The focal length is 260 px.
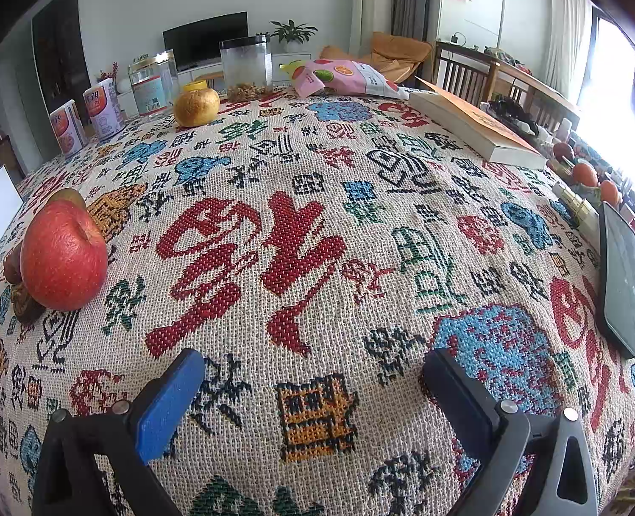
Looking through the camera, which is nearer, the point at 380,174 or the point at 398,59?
the point at 380,174

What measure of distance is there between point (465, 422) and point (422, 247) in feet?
0.353

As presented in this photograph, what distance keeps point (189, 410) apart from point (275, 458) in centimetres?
4.4

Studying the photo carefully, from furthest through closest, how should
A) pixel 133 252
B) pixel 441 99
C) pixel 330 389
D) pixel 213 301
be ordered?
pixel 441 99
pixel 133 252
pixel 213 301
pixel 330 389

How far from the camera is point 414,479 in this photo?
72 millimetres

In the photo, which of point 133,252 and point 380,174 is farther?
point 380,174

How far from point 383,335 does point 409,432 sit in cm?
4.8

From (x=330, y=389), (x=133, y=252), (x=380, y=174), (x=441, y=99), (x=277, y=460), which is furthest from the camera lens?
(x=441, y=99)

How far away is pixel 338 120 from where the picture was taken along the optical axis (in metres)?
0.287

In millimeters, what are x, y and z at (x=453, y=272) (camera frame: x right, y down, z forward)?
(82, 8, 142)

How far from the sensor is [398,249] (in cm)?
15.3

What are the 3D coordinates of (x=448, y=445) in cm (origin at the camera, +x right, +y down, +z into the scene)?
(5.8, 7.9, 8.0)

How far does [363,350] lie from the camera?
11.2 cm

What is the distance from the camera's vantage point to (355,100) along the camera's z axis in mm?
362

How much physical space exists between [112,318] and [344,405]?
138 mm

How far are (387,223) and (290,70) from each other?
37.9cm

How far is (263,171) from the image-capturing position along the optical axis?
0.642ft

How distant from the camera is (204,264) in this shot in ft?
0.474

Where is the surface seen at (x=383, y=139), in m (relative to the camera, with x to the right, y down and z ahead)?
(0.070, -0.127, 0.253)

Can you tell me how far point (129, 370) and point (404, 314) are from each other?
146mm

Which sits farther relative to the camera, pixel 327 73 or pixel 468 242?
pixel 327 73

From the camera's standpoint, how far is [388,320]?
122 millimetres

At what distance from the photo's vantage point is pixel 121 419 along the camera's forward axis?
0.164ft
